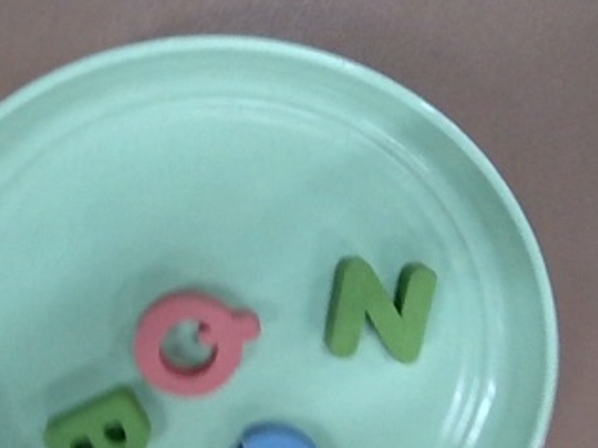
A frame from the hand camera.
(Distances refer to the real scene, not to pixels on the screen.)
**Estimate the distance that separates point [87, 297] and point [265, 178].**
Best guess: 65 millimetres.

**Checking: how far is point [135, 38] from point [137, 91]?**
About 19 millimetres, straight-line.

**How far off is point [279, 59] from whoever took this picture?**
Point [279, 59] sits about 192 millimetres away.

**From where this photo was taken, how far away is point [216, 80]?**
203 millimetres, roughly.

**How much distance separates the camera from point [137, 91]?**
I'd estimate 201 millimetres.

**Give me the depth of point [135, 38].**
I'd say 210 millimetres.

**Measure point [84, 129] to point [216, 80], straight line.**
About 39 millimetres apart.

